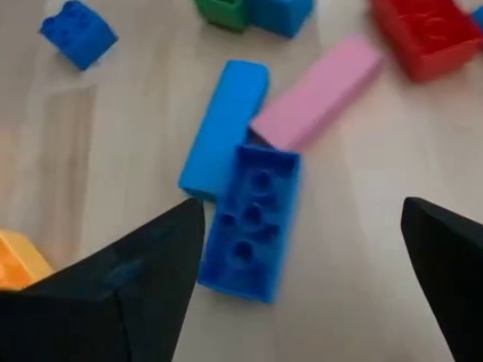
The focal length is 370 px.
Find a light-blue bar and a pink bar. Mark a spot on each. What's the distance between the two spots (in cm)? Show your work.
Light-blue bar: pixel (223, 127), depth ≈ 18.6 cm
Pink bar: pixel (316, 93), depth ≈ 18.6 cm
Gap in the image plane ≈ 5.0 cm
Depth gap = 18.6 - 18.6 = 0.0 cm
Straight-line distance = sqrt(gap in the image plane^2 + depth gap^2) = sqrt(5.0^2 + 0.0^2) = 5.0 cm
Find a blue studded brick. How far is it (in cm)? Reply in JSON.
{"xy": [250, 222], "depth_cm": 16.1}
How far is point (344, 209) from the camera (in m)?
0.175
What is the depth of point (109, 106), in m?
0.221
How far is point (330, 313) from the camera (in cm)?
15.9
